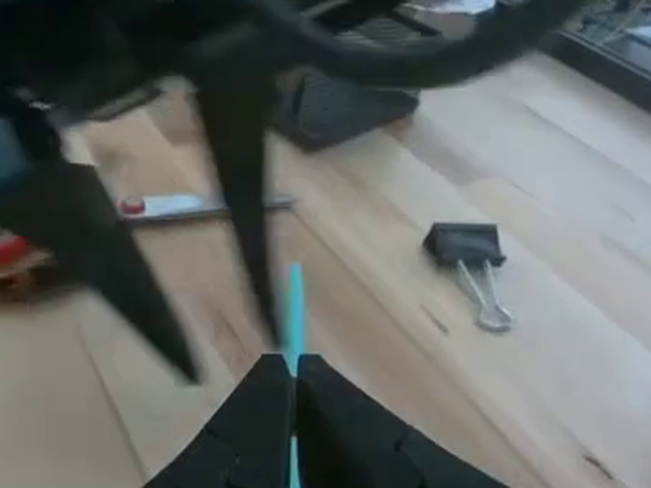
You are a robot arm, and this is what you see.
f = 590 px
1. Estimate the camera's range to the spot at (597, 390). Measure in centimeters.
25.5 centimeters
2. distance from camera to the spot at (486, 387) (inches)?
9.5 inches
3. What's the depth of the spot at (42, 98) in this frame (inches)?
5.4 inches
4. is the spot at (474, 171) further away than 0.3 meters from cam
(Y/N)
Y
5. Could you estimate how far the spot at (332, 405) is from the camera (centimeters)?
8.2 centimeters
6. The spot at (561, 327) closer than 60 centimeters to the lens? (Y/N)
Y
